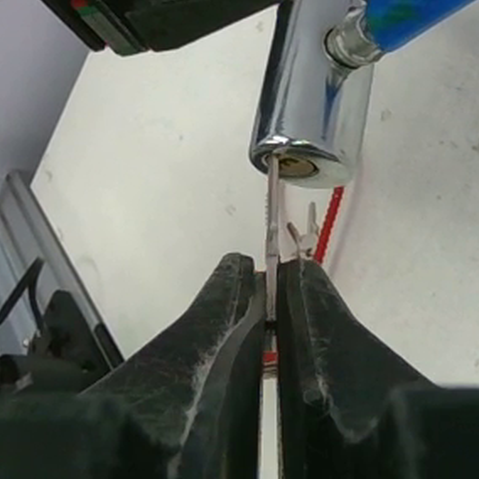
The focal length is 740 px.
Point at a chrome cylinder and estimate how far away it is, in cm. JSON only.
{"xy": [312, 110], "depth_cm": 15.9}
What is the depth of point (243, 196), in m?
0.451
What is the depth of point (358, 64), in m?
0.163
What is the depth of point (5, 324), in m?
0.648
